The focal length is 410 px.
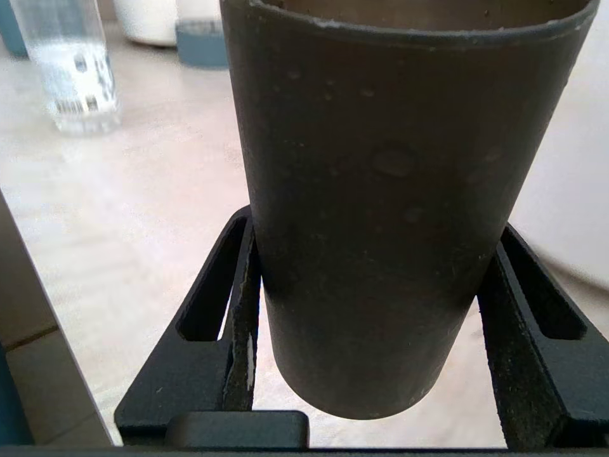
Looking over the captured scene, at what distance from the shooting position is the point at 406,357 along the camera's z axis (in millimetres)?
112

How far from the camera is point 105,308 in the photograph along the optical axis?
25.1cm

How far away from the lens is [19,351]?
3.412ft

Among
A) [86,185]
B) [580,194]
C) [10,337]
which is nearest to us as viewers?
[580,194]

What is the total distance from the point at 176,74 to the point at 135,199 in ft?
1.240

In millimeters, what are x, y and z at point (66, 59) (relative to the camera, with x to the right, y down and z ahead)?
(-230, -165, 414)

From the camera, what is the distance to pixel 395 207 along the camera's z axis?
0.075 metres

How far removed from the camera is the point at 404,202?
2.93 inches

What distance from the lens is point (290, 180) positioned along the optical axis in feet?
0.264

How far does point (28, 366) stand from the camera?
1.006 m

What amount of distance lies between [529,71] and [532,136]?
0.054ft

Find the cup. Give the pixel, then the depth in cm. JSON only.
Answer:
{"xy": [389, 190], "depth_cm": 7.3}

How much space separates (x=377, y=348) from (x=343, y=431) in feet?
0.347

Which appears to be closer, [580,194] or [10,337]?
[580,194]

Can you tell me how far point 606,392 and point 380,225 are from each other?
0.051 meters

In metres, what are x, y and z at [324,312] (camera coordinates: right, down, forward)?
(0.005, 0.021, 0.103)

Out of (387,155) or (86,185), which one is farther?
(86,185)

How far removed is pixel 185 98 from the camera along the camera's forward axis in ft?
1.883
